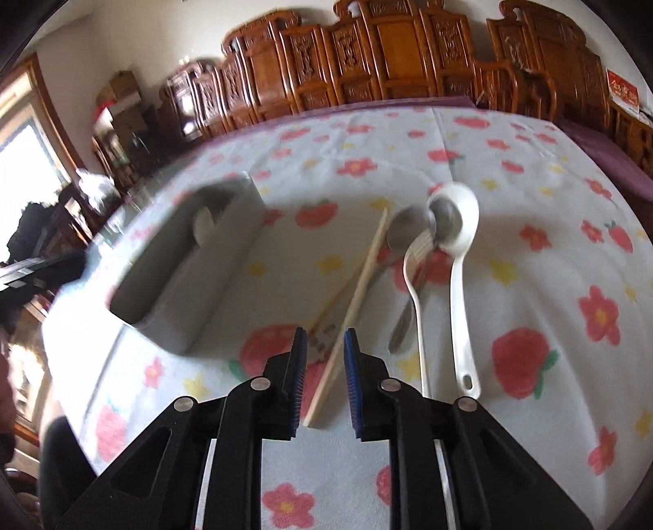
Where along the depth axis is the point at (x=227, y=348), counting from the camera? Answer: 19.0 cm
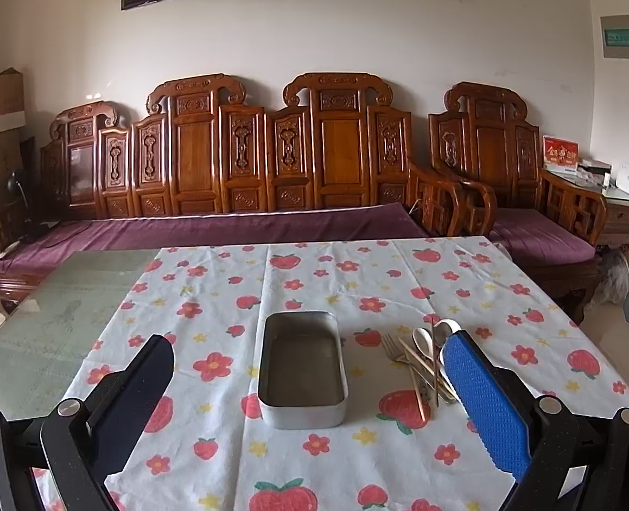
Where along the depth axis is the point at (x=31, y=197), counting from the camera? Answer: 138.9 cm
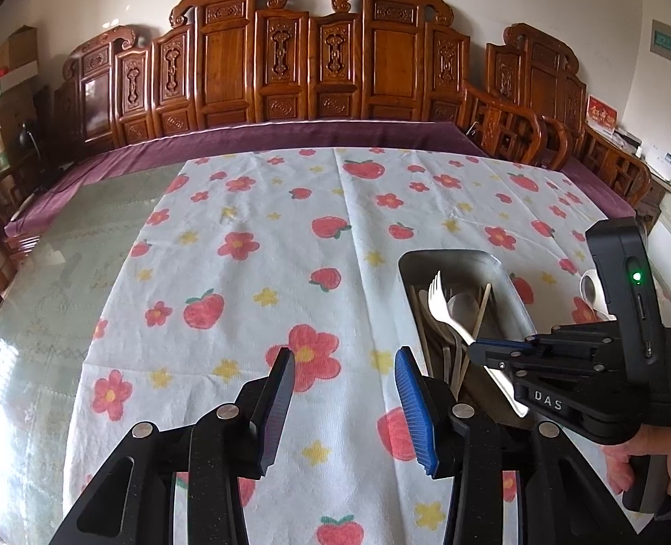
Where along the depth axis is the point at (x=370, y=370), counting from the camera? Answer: 26.0 cm
